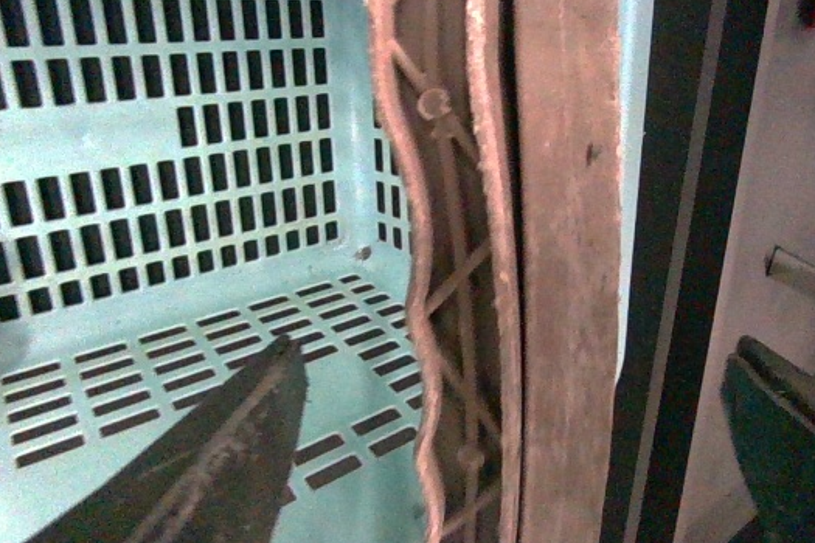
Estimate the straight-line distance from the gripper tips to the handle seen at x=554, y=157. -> 37 millimetres.
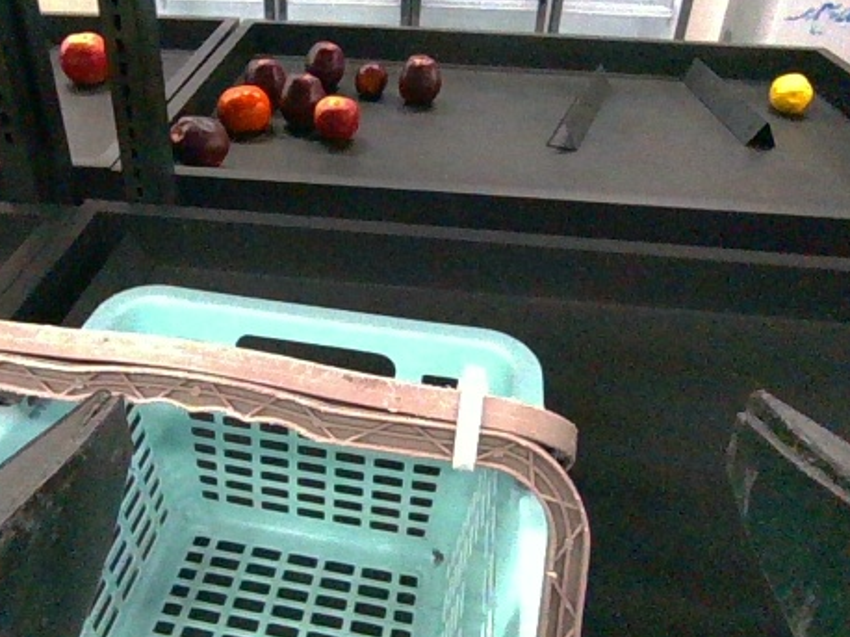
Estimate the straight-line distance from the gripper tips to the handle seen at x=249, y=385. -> 168 millimetres.
